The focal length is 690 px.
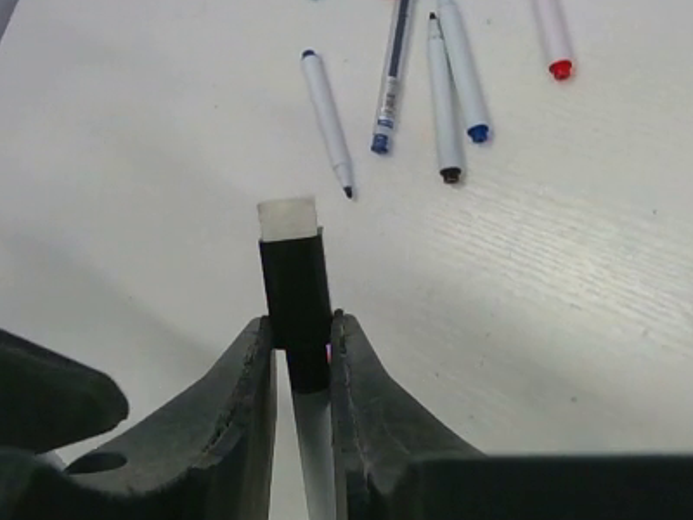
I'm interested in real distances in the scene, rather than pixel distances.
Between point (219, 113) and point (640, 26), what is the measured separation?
8.88 inches

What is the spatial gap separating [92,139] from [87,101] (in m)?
0.031

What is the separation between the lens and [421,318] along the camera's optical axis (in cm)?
30.7

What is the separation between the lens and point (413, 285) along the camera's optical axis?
1.026ft

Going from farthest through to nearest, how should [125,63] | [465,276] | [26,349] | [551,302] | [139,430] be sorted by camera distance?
[125,63] → [465,276] → [551,302] → [26,349] → [139,430]

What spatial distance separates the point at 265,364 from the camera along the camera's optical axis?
117mm

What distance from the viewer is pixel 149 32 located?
0.440 metres

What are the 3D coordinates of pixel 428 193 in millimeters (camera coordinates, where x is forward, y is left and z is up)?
(317, -38, 31)

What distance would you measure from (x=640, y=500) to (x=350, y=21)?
354mm

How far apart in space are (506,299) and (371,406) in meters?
0.206

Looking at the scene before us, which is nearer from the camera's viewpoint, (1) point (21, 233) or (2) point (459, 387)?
(2) point (459, 387)

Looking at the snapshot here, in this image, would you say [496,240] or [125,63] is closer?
[496,240]

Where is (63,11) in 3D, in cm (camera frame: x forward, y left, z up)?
(49.2, 20.9, 18.3)

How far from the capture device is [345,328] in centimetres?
13.3

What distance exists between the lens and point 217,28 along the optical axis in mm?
409

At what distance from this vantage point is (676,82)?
10.68 inches

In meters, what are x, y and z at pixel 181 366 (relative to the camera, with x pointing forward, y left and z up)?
(0.372, 0.090, -0.058)

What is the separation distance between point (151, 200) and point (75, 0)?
0.621ft

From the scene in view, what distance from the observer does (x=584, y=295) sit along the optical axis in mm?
274

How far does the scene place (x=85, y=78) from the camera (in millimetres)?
464

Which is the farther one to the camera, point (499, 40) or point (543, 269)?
point (499, 40)

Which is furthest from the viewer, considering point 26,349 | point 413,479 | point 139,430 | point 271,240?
point 26,349

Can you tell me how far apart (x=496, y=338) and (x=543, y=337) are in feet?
0.063
